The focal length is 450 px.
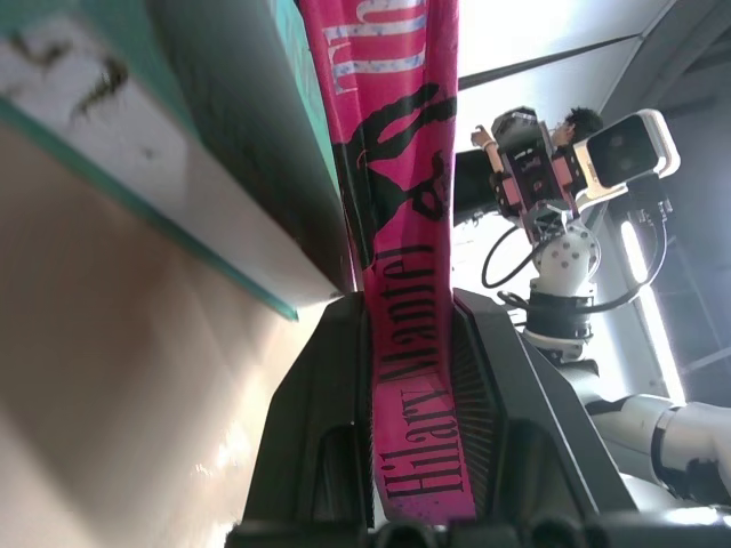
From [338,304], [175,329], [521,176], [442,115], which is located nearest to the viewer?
[442,115]

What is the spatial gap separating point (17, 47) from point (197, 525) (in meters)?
0.126

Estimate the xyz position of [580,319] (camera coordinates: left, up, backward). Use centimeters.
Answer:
(-18.9, -3.8, -39.2)

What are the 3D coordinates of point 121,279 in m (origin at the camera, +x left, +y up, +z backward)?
(0.064, -0.001, -0.117)

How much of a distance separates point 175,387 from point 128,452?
25mm

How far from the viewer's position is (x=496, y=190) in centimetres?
35.5

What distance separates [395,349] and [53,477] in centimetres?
7.3

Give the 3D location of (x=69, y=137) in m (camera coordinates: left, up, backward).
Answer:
(0.067, 0.031, -0.100)

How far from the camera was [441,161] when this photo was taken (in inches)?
2.86

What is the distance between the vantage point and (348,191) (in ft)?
0.249

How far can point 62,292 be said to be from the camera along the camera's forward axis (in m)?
0.098

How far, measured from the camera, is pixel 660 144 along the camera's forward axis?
301 millimetres

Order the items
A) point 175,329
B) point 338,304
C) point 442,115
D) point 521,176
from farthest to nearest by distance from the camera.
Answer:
point 521,176 > point 175,329 > point 338,304 > point 442,115

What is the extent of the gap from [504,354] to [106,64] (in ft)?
0.298

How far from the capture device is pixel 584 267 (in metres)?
0.379

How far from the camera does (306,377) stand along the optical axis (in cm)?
7.2

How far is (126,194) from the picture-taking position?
0.121m

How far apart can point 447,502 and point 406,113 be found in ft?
0.289

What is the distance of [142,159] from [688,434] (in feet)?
1.454

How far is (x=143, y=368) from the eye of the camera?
4.69 inches

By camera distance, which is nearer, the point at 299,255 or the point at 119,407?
the point at 119,407

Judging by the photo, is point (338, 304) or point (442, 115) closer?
point (442, 115)
